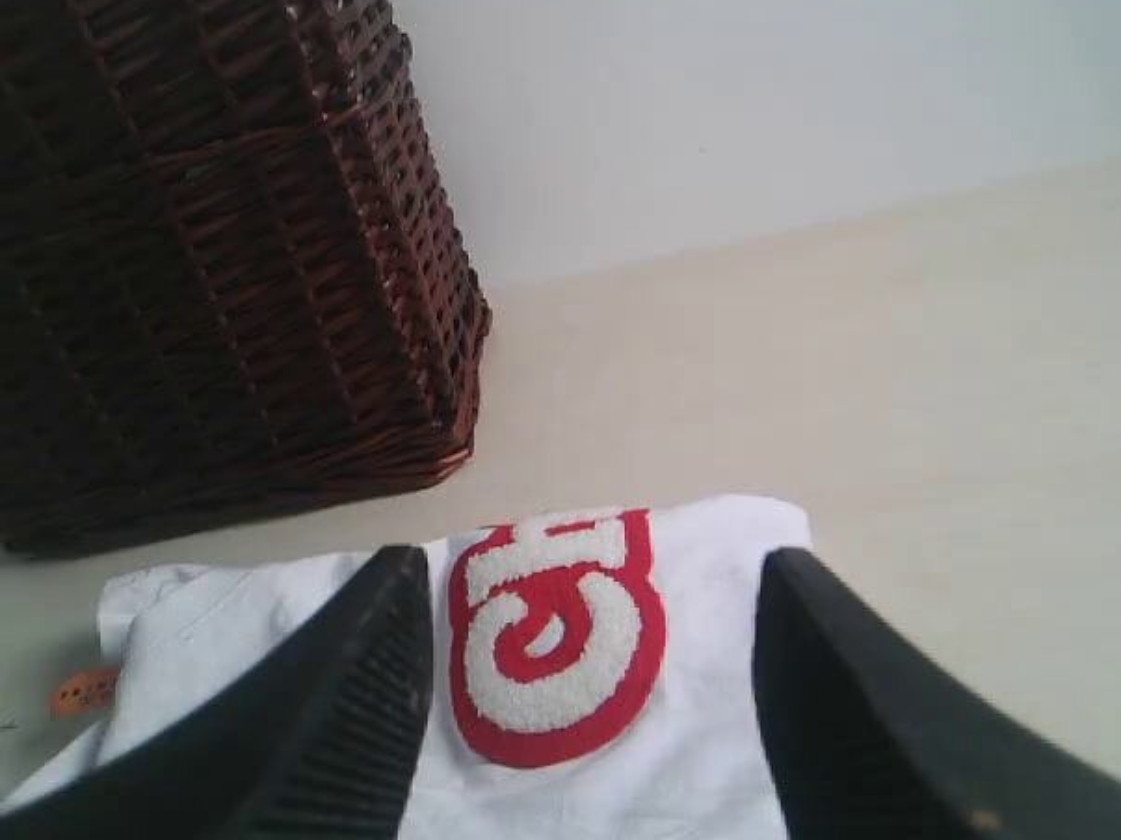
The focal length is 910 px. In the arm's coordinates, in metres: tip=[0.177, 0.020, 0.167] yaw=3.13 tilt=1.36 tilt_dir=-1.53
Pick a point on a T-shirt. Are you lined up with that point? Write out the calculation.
T-shirt: at (716, 694)
Spot straight below the gripper: below the picture
Error right in the picture ≈ 0.005 m
Error up in the picture ≈ 0.115 m
Picture right, in the arm's axes = (cos(yaw), sin(yaw)) = (cos(3.13), sin(3.13)) = (-1.000, 0.012)
Picture up, in the arm's axes = (-sin(yaw), cos(yaw)) = (-0.012, -1.000)
Move = error right · picture right + error up · picture up = 0.005 · (-1.000, 0.012) + 0.115 · (-0.012, -1.000) = (-0.006, -0.115) m
Goal = tip + move = (0.177, 0.020) + (-0.006, -0.115) = (0.171, -0.095) m
Length of the move = √((-0.006)² + (-0.115)²) = 0.115 m
Lined up (within 0.02 m)? 0.115 ≥ 0.02, so no
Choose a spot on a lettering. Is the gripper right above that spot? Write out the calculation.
Lettering: at (554, 638)
Spot straight below the gripper: below the picture
Error right in the picture ≈ -0.050 m
Error up in the picture ≈ 0.141 m
Picture right, in the arm's axes = (cos(yaw), sin(yaw)) = (cos(3.13), sin(3.13)) = (-1.000, 0.012)
Picture up, in the arm's axes = (-sin(yaw), cos(yaw)) = (-0.012, -1.000)
Move = error right · picture right + error up · picture up = -0.050 · (-1.000, 0.012) + 0.141 · (-0.012, -1.000) = (0.048, -0.142) m
Goal = tip + move = (0.177, 0.020) + (0.048, -0.142) = (0.225, -0.122) m
Length of the move = √(0.048² + (-0.142)²) = 0.150 m
Lined up (within 0.02 m)? 0.150 ≥ 0.02, so no
